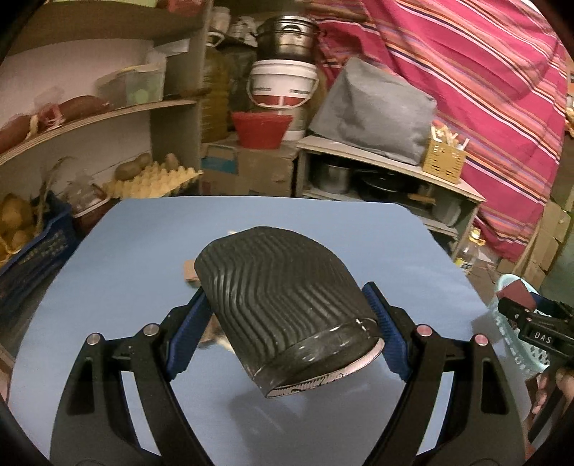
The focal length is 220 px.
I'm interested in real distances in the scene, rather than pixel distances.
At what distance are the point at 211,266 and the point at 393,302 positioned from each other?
10.33 inches

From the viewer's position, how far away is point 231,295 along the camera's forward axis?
84mm

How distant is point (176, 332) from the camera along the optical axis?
70 mm

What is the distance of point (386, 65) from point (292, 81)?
0.50 m

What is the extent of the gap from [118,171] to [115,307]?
0.62 m

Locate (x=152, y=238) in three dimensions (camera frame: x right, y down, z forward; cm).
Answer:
(-22.9, 1.7, 32.9)

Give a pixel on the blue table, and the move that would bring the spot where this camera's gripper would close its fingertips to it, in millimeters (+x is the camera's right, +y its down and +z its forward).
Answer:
(143, 251), offset (-231, 2, 171)

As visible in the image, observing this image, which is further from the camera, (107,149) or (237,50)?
(237,50)

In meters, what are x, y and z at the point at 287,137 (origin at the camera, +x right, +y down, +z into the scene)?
(0.002, -0.394, 0.909)

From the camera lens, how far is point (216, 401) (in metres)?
0.15

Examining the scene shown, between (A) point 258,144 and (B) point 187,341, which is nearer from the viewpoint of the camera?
(B) point 187,341

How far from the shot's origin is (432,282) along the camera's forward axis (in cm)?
30.0

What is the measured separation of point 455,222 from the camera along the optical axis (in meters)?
0.74

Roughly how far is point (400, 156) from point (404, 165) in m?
0.05

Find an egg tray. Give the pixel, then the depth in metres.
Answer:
[154, 179], 0.659 metres

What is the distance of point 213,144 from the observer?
73.1cm

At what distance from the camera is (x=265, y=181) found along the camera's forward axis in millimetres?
722

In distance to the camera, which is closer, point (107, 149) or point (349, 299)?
point (349, 299)

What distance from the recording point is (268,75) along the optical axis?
77.6 centimetres
